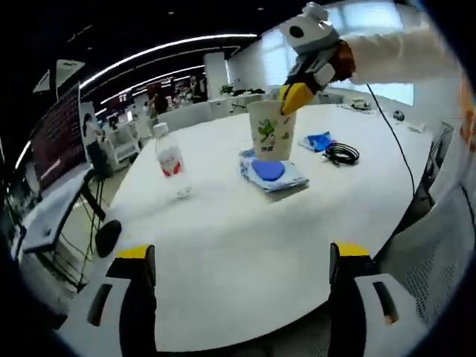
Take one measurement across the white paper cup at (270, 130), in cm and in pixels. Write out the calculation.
True span ~ 5.9 cm
Edge pixels: (251, 130), (293, 130)
Apparent span = 293 - 251 = 42 px
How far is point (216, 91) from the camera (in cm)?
532.4
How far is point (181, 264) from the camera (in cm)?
21.1
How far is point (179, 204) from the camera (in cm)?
34.0
